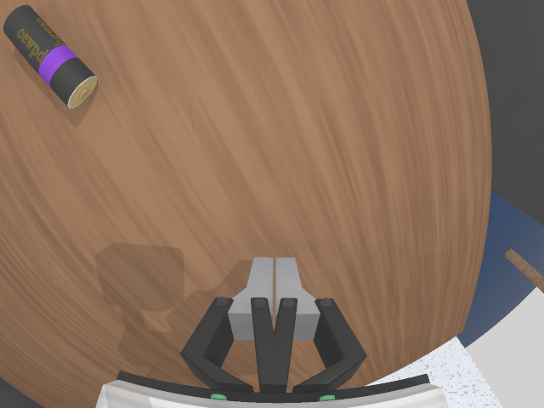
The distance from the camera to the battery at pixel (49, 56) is 0.065 meters.
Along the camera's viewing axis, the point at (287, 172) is 0.124 meters out.
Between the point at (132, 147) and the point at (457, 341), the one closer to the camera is the point at (132, 147).
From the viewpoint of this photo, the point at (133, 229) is 0.125 meters away.
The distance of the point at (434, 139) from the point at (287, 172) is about 0.090 meters.
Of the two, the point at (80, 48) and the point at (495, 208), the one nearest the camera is the point at (80, 48).
